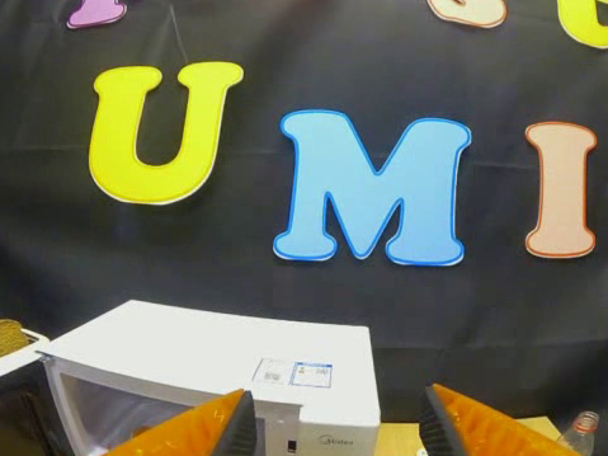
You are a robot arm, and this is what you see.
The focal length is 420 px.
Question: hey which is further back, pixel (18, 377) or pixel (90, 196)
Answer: Pixel (90, 196)

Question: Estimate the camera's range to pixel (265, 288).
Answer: 692 millimeters

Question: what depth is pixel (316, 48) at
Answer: 664 millimeters

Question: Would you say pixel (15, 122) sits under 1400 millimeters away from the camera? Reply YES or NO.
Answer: YES

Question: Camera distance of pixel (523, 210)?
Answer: 653 millimeters

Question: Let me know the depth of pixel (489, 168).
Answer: 656 millimeters

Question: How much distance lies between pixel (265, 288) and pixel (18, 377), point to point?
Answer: 444 millimeters

